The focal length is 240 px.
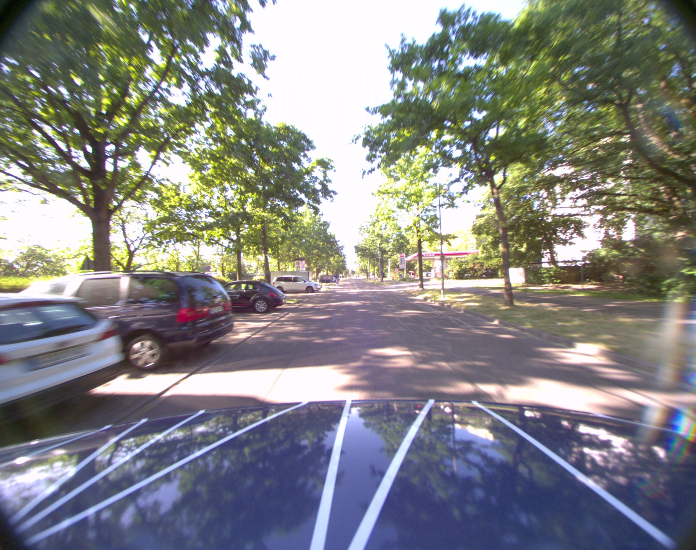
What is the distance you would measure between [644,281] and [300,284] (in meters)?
22.2

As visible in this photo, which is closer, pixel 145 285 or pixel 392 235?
pixel 145 285

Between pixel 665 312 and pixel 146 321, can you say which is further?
pixel 665 312

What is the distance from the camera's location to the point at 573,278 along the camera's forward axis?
21449 millimetres

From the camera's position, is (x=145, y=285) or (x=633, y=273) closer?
(x=145, y=285)

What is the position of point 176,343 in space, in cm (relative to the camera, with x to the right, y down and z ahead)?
(-298, 114, 421)

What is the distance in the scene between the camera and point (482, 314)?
30.2 ft

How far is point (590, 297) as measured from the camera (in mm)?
11684

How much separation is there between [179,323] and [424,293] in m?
16.2

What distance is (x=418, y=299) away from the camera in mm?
16469

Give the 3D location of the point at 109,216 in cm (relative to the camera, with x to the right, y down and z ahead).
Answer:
(-918, -235, 935)

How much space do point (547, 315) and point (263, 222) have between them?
13114 mm

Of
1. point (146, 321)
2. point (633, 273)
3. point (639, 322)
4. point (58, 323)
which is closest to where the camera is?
point (58, 323)

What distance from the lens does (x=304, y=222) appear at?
40112 millimetres

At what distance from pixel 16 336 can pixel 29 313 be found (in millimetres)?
356

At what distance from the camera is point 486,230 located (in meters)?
20.0

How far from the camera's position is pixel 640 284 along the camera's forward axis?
1201cm

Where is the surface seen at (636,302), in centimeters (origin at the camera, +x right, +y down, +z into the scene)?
(1133, 96, 965)

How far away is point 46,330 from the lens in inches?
105

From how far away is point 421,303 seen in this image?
13810 millimetres

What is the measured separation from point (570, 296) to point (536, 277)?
984 cm

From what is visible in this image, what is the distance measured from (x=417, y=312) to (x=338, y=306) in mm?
4520

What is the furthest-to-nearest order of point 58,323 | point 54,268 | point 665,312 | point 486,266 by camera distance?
point 54,268
point 486,266
point 665,312
point 58,323
